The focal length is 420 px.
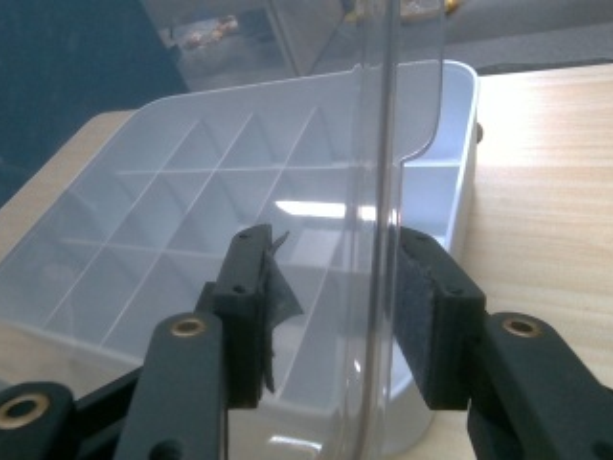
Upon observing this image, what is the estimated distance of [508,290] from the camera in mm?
249

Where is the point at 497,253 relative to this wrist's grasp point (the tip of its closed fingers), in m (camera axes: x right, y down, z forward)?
(0.115, 0.009, 0.154)

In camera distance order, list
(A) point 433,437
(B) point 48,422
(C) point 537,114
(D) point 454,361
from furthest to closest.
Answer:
(C) point 537,114 > (A) point 433,437 > (D) point 454,361 > (B) point 48,422

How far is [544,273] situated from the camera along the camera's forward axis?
24.9 cm

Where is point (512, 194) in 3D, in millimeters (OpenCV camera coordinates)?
(142, -24, 292)

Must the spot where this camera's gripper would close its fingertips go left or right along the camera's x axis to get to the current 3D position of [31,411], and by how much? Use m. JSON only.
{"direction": "left", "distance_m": 0.042}

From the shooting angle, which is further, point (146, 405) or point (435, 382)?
point (435, 382)

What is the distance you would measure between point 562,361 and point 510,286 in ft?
0.67

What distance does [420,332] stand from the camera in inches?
3.21

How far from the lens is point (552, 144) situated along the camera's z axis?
30.7cm

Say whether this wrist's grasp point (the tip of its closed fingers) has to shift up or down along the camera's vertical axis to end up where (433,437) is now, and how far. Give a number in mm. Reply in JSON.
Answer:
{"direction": "down", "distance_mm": 99}

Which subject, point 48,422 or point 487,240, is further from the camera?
point 487,240

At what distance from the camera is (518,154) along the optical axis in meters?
0.31

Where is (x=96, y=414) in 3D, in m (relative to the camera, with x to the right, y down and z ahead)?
(-0.032, 0.028, 0.062)

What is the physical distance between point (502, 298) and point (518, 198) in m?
0.08

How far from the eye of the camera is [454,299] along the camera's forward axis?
74mm

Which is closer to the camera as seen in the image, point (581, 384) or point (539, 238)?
point (581, 384)

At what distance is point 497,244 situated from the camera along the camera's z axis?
27.0cm

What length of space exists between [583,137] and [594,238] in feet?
0.30

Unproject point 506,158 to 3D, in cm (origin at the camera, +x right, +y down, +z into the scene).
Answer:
(14.8, -5.3, 31.3)

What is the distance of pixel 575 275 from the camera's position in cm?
24.2

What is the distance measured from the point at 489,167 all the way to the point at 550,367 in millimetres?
278

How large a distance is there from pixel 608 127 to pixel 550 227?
0.10 m

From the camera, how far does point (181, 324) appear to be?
0.07 meters

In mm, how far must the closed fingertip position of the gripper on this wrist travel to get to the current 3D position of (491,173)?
240

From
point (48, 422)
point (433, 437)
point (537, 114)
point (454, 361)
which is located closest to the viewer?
point (48, 422)
